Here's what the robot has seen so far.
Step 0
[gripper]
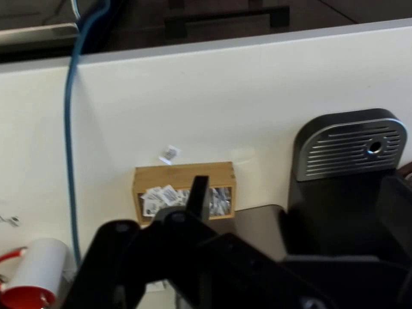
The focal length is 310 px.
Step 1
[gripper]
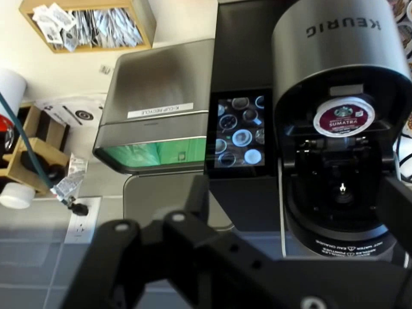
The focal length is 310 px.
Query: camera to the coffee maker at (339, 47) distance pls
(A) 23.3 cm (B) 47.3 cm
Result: (A) 23.3 cm
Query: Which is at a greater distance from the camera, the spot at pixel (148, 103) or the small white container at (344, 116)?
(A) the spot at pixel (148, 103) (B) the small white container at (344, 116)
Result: (A) the spot at pixel (148, 103)
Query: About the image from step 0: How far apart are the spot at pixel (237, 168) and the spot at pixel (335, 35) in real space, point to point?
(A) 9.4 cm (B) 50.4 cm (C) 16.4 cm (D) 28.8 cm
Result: (D) 28.8 cm
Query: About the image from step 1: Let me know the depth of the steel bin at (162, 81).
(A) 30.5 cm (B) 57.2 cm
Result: (B) 57.2 cm
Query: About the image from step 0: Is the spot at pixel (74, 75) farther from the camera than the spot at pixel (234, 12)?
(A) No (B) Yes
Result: (A) No
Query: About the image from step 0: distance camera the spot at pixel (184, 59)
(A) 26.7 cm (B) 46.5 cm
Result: (B) 46.5 cm
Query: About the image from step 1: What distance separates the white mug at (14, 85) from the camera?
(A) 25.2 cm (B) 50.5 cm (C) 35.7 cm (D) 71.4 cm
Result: (D) 71.4 cm
